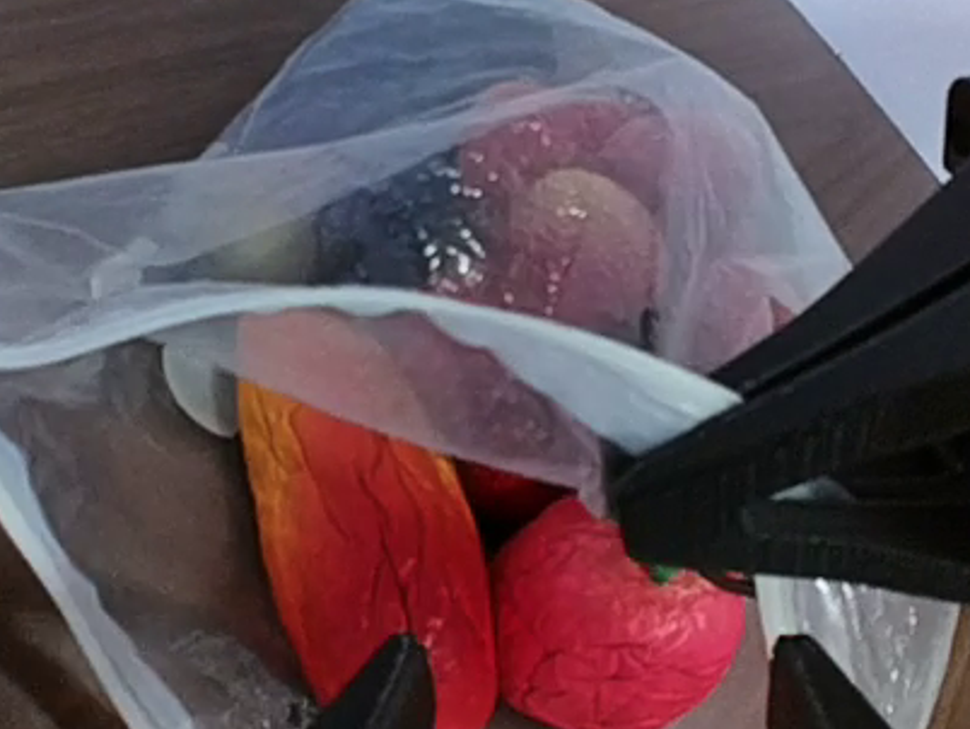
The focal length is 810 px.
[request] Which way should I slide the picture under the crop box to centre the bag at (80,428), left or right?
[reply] Right.
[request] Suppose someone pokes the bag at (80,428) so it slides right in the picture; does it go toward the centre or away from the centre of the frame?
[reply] Toward the centre.
